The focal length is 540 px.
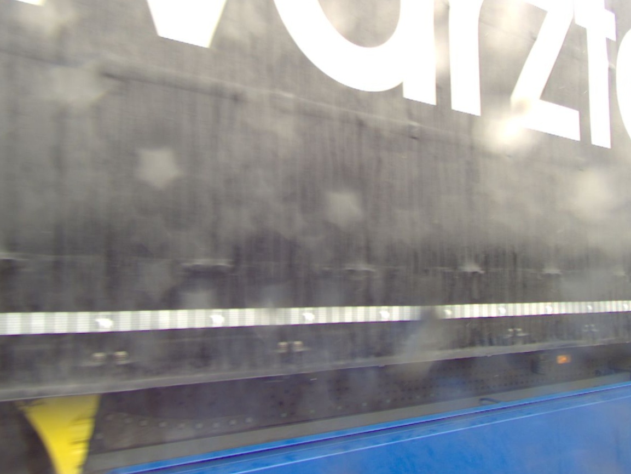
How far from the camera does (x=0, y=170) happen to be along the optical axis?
4.13ft

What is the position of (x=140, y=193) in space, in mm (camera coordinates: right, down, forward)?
(-488, -117, 1472)

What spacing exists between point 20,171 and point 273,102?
747mm

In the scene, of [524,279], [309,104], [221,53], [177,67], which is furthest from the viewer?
[524,279]

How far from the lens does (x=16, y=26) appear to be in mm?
1304

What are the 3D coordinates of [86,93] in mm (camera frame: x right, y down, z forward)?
(-604, -361, 1395)

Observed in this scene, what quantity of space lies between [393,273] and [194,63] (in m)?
0.95

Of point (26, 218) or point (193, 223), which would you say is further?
point (193, 223)

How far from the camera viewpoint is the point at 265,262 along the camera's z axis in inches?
65.7

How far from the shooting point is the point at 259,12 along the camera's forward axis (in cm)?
165

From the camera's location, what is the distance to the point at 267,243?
1698mm

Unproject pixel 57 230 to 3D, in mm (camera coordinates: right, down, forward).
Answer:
(-666, -15, 1345)

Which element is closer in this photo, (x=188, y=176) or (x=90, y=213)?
(x=90, y=213)

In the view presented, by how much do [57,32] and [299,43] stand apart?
75 cm

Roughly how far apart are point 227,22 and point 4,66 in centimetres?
66

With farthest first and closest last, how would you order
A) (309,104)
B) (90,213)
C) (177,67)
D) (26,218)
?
1. (309,104)
2. (177,67)
3. (90,213)
4. (26,218)

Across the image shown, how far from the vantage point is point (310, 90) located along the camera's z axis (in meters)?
1.82

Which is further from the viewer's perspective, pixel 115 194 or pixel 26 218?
pixel 115 194

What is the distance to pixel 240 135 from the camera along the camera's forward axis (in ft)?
5.41

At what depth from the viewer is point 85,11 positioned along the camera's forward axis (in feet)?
4.64

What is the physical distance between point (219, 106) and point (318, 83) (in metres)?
0.40

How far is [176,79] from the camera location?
1.55m

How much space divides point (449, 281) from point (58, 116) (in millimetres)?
1494
